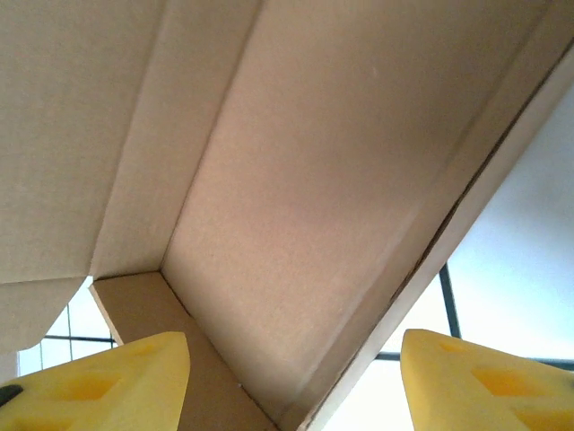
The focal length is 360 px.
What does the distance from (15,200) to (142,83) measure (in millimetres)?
82

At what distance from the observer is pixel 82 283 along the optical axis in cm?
22.2

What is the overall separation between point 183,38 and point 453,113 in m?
0.136

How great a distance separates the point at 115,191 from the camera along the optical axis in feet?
0.663

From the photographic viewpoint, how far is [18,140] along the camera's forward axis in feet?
0.498

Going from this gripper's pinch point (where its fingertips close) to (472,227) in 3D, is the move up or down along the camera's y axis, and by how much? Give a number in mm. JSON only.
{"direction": "up", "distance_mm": 31}

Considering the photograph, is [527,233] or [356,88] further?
[356,88]

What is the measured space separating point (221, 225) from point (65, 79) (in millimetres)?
112

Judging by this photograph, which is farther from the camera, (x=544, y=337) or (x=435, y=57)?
(x=435, y=57)

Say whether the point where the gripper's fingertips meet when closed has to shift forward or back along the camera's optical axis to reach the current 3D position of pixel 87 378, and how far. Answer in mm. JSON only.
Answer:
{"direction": "back", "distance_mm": 22}

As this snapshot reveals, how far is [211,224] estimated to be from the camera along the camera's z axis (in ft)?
0.758

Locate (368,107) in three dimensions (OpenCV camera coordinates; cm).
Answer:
(3.7, -5.1, 16.2)

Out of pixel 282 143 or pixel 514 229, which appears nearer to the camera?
pixel 514 229

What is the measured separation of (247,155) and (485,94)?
12.6 centimetres

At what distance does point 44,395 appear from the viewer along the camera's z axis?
0.062 metres

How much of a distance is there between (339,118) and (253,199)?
0.227 feet

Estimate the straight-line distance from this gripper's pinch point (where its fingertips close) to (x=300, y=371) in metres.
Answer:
0.103

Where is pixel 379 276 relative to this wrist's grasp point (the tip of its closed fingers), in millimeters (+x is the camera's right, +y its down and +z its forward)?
(40, -9, 65)

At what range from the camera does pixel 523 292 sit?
123mm

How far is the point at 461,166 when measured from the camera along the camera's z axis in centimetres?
13.7

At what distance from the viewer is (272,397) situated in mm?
197

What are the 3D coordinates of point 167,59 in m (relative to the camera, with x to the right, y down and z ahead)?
(-0.061, -0.082, 0.181)

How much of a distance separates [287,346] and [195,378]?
0.058 m

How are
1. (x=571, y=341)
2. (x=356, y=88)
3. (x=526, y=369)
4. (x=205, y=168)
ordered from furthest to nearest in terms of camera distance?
(x=205, y=168) > (x=356, y=88) > (x=571, y=341) > (x=526, y=369)

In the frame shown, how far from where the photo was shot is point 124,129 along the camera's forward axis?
18.5 cm

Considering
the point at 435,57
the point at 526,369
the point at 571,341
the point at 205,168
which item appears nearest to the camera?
the point at 526,369

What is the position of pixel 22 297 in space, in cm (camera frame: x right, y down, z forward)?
(-14.6, 4.3, 19.4)
